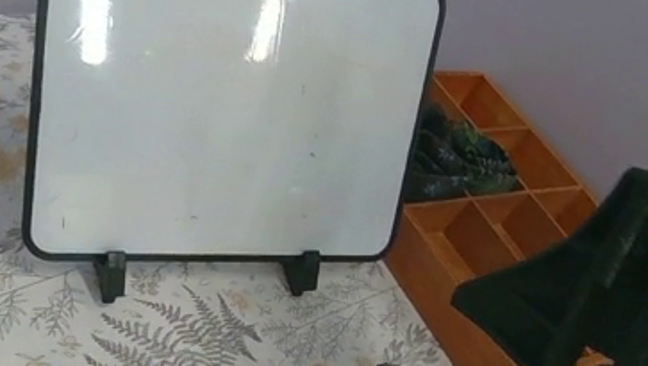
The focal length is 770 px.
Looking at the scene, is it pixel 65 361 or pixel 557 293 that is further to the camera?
pixel 65 361

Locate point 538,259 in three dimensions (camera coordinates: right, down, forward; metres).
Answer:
(0.098, 0.037, 0.387)

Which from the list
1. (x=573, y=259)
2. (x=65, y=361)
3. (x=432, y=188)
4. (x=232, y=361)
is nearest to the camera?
(x=573, y=259)

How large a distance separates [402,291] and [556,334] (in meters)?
0.308

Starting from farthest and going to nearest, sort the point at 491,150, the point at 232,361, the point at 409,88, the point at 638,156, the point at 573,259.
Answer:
1. the point at 638,156
2. the point at 491,150
3. the point at 409,88
4. the point at 232,361
5. the point at 573,259

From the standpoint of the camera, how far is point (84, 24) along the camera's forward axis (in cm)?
46.3

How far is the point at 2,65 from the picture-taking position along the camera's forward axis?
0.626 metres

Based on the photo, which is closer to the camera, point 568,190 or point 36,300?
point 36,300

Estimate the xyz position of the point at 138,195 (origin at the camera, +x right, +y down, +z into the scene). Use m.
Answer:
(-0.125, 0.007, 0.507)

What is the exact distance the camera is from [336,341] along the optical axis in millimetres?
588

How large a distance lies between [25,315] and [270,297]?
0.193 metres

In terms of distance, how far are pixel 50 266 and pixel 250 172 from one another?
15.6 cm

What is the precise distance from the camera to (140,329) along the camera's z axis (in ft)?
1.660

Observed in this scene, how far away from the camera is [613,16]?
828 millimetres

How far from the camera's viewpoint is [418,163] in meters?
0.726

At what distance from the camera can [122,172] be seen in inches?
19.56

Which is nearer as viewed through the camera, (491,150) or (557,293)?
(557,293)

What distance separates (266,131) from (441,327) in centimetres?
22.3

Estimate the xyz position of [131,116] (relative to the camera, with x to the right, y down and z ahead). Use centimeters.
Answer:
(-12.5, -4.3, 49.2)

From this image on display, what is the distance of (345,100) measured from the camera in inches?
22.82

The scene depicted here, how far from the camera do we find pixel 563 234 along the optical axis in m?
0.755

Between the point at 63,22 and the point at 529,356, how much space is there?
1.044 feet

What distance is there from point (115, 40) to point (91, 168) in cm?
8.2
